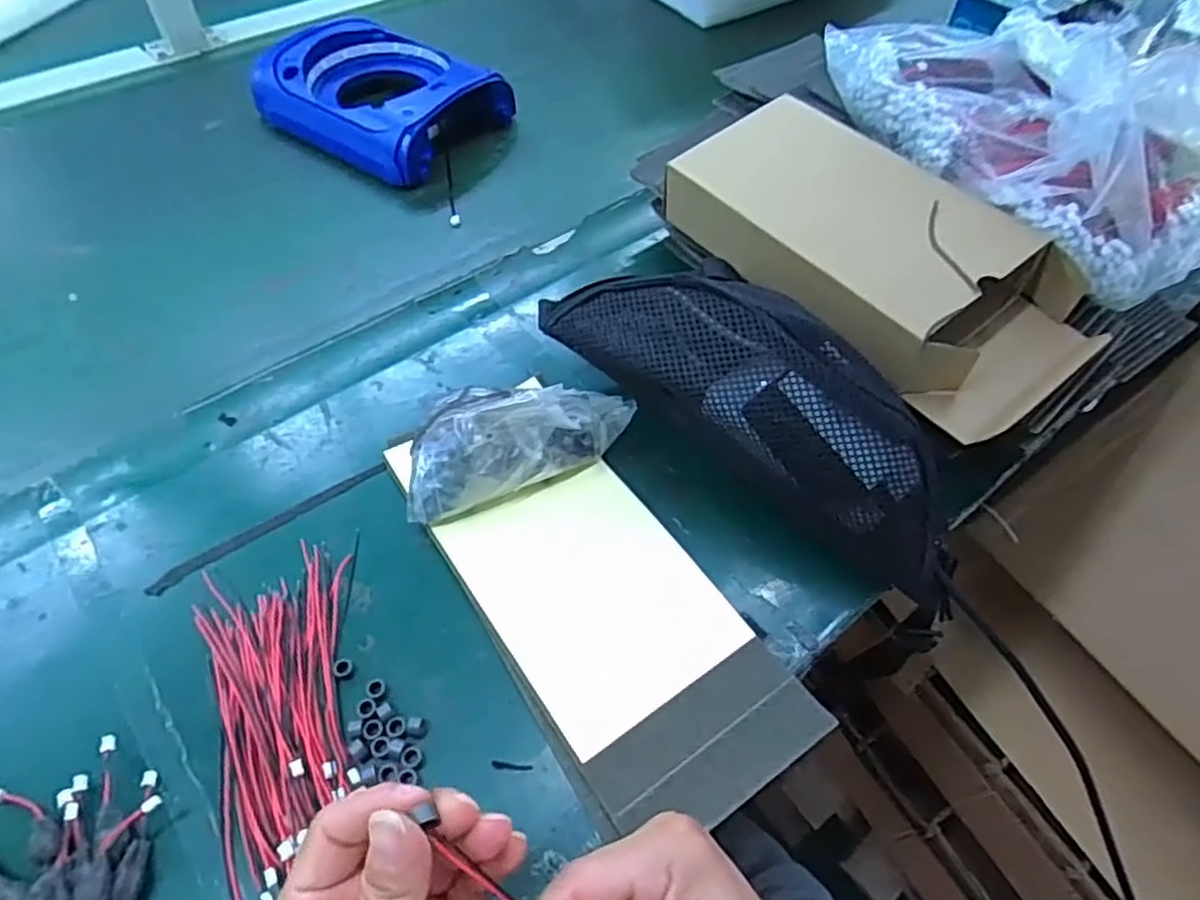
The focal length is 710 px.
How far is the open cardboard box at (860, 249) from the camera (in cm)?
50.2
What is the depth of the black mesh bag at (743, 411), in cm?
45.0
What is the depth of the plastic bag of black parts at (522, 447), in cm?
45.9
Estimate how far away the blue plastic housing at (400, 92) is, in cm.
72.0
